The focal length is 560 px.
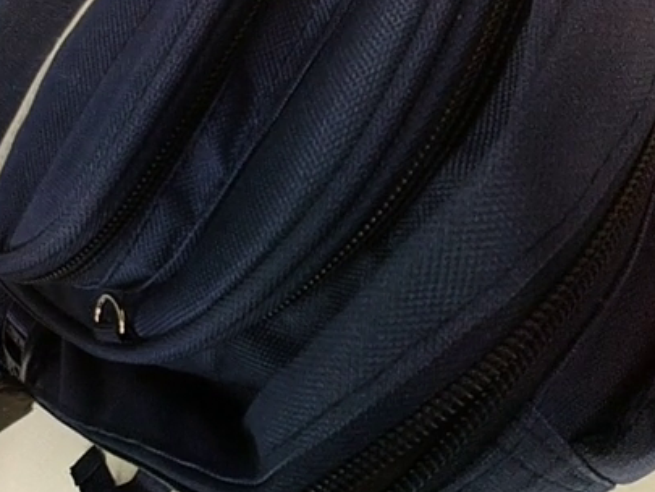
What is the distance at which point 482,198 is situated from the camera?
83 mm

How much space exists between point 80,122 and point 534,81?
83 mm

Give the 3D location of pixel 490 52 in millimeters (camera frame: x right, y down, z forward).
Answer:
(26, -31, 83)

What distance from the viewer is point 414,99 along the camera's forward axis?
0.083 m

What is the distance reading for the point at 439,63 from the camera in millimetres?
83

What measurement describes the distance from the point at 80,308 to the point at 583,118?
104mm

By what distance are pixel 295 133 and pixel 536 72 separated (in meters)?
0.040

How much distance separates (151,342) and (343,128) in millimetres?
53

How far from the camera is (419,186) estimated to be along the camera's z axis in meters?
0.088

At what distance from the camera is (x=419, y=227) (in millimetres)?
87

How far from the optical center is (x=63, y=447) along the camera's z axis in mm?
328

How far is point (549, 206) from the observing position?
8.3 cm

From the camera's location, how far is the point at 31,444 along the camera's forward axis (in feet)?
1.165

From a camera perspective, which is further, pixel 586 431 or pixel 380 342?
pixel 586 431

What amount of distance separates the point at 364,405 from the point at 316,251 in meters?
0.026

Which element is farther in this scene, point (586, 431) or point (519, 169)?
point (586, 431)

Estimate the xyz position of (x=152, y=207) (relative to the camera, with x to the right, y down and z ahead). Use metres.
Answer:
(-0.031, -0.007, 0.097)

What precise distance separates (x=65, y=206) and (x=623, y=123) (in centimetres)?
9.8

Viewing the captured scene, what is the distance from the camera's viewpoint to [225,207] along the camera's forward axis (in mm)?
92

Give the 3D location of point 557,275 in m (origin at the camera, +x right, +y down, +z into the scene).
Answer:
(0.041, 0.005, 0.093)
